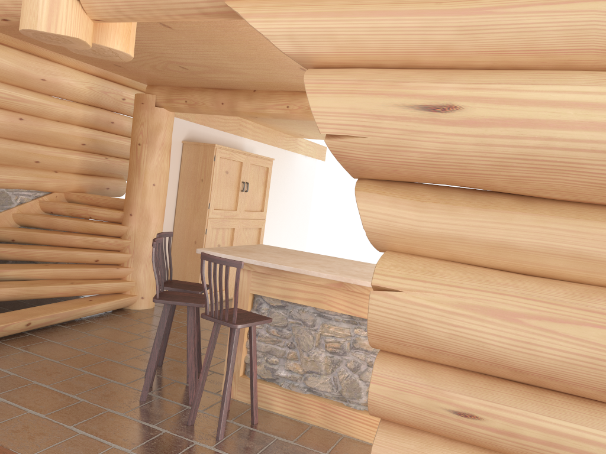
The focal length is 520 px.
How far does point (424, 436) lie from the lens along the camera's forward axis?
2.29 m

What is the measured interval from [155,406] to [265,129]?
669 centimetres

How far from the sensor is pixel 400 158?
2.25 metres

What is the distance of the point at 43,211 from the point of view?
7.32 metres

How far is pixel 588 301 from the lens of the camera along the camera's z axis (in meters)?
2.00

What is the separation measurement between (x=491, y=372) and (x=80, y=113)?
7011 mm

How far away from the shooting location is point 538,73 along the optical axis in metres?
2.09

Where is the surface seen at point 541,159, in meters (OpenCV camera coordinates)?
(0.91, -0.26, 2.00)

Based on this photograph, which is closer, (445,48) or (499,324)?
(499,324)

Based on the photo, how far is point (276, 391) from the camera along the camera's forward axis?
14.4ft

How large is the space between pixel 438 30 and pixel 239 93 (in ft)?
14.9

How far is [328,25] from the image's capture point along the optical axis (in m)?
2.43

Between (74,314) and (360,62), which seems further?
(74,314)

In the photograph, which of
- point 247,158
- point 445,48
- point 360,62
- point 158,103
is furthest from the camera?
point 247,158

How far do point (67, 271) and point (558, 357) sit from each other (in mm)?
5945

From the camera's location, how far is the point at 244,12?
263 cm

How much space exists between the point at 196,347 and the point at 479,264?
2999 millimetres

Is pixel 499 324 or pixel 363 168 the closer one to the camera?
pixel 499 324

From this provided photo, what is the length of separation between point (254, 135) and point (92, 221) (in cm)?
358

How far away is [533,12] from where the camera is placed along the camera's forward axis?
6.79 feet

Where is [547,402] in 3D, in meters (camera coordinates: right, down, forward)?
(0.97, 0.70, 2.07)

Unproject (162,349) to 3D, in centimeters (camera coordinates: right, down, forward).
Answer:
(-137, 120, 511)

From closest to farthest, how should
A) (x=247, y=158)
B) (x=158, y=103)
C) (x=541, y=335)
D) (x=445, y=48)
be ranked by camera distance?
1. (x=541, y=335)
2. (x=445, y=48)
3. (x=158, y=103)
4. (x=247, y=158)
